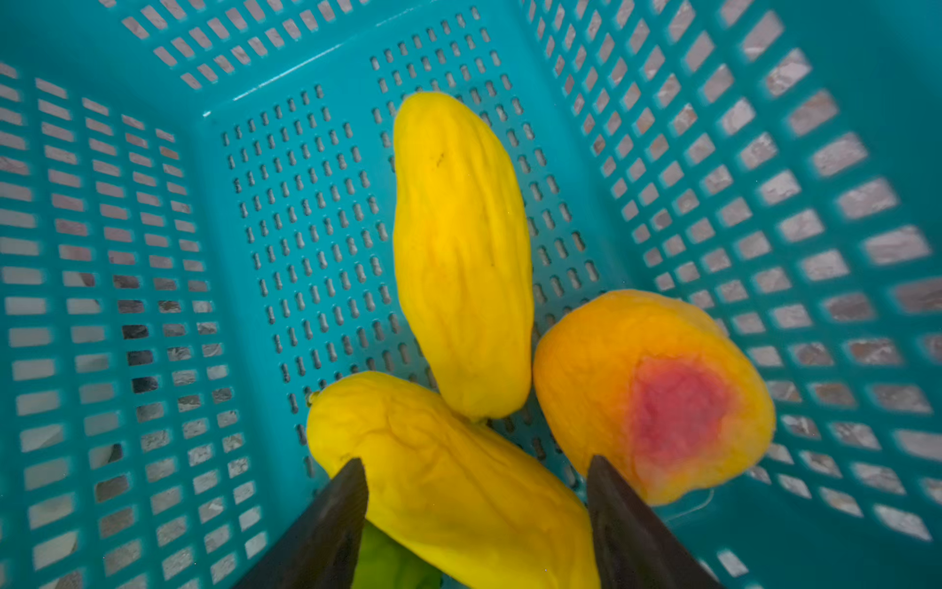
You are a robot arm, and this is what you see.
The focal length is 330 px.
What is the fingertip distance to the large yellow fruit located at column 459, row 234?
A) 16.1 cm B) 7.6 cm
B
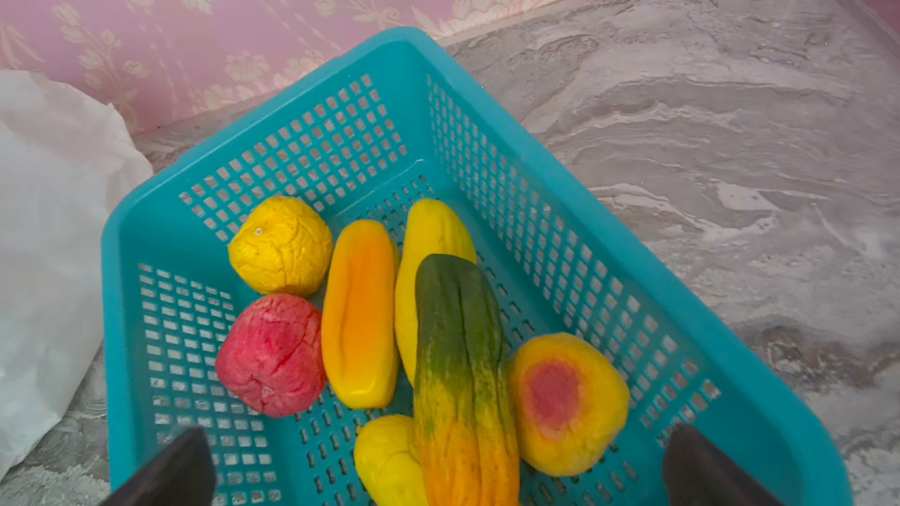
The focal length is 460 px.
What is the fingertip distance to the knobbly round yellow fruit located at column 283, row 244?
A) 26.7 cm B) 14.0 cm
A
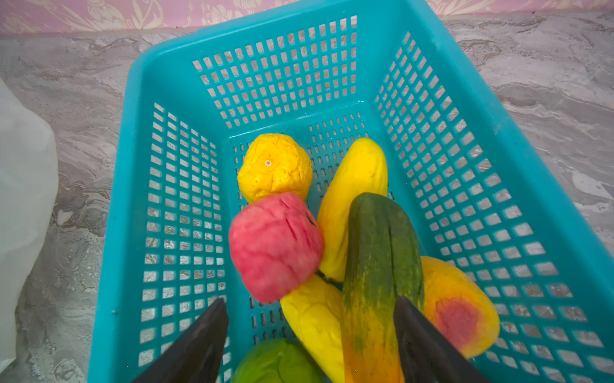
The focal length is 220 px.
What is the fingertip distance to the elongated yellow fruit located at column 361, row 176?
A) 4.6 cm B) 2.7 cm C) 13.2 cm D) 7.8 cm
C
